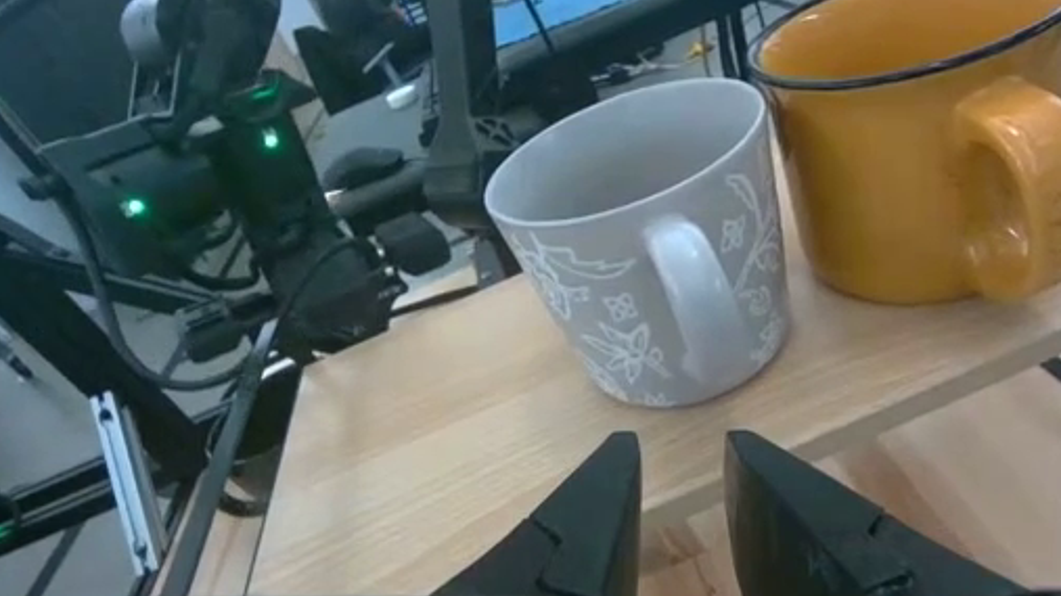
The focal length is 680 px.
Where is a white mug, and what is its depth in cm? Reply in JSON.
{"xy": [620, 157], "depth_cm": 27.6}
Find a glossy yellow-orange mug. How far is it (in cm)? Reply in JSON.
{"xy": [913, 70], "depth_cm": 19.5}
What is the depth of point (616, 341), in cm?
23.3
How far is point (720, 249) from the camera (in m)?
0.211
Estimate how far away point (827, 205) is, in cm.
24.7
